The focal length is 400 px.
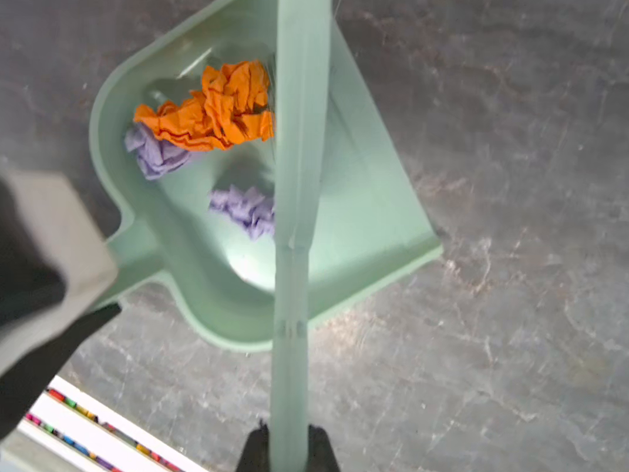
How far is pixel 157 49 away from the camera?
0.562 feet

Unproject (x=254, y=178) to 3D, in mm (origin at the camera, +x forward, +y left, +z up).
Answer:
(203, 32, 28)

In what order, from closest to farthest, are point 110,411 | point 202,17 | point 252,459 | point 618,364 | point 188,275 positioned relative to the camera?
point 252,459
point 202,17
point 188,275
point 618,364
point 110,411

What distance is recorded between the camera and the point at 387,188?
0.20 meters

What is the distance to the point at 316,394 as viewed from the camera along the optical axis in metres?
0.24

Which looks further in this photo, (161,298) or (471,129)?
(161,298)

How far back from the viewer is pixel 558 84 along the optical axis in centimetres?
18.5

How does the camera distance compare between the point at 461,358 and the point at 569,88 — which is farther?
the point at 461,358

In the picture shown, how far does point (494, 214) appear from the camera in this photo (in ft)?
0.67

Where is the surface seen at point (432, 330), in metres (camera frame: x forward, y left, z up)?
(0.223, -0.063, -0.048)

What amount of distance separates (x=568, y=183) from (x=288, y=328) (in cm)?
16.8

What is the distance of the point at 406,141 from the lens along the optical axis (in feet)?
0.64

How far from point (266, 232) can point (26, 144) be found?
14.5 cm

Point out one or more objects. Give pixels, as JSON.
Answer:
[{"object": "green brush", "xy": [302, 131]}]

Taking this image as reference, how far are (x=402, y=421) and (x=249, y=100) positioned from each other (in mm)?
191

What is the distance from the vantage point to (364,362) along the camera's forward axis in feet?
0.76

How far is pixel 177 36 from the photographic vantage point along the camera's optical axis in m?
0.17

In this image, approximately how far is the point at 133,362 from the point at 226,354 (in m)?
0.06
